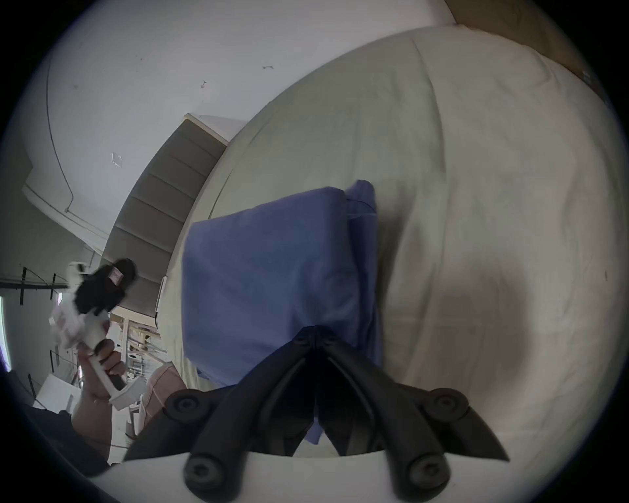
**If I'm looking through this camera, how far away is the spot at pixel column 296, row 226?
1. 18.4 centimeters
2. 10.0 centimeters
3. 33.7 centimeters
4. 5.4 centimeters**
2

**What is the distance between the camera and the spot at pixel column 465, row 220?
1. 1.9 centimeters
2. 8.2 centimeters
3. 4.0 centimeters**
2

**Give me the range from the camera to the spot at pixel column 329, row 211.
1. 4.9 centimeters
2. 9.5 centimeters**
2

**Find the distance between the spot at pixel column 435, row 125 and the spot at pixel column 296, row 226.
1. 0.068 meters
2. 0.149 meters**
2

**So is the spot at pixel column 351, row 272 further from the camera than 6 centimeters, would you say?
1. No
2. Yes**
2

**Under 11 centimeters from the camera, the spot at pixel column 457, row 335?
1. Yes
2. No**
1

